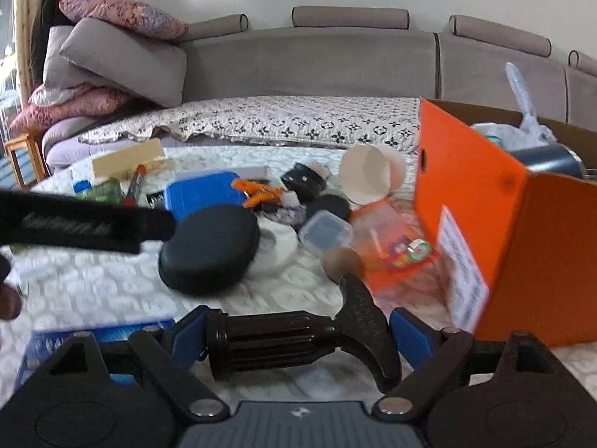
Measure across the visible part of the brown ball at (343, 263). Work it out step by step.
Physical size ≈ 2.0 cm
Edges: (323, 267), (361, 261)
Size in the image = √((361 - 323)² + (267 - 261)²) = 38 px
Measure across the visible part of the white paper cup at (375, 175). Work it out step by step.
Physical size ≈ 5.0 cm
Edges: (338, 175), (404, 175)
Size in the image = 404 - 338 = 66 px
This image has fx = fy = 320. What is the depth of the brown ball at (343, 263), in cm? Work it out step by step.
Distance from the camera = focal length · physical size / size in the image = 320 · 2.0 / 38 = 16.8 cm
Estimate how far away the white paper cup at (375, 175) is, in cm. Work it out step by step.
Distance from the camera = focal length · physical size / size in the image = 320 · 5.0 / 66 = 24.2 cm
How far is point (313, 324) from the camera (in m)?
0.10
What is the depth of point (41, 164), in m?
0.90
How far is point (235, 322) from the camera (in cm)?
10.3
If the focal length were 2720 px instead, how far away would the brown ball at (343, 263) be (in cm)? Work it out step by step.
Distance from the camera = focal length · physical size / size in the image = 2720 · 2.0 / 38 = 143.2 cm
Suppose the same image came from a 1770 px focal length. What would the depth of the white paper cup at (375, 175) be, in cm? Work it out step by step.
Distance from the camera = focal length · physical size / size in the image = 1770 · 5.0 / 66 = 134.1 cm
